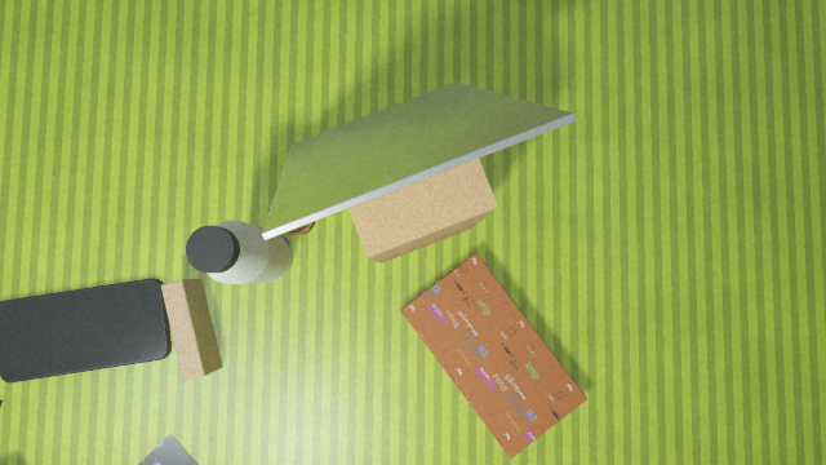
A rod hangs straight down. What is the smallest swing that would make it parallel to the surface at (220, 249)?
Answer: about 90°
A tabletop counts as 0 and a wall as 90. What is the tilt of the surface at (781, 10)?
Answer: about 0°
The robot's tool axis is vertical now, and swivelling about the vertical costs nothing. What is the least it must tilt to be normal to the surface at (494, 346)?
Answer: about 0°
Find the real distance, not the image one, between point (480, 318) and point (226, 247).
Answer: about 217 mm
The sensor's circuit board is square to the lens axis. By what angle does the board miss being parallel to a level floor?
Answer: about 4°
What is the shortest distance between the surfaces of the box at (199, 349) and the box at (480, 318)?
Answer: about 160 mm
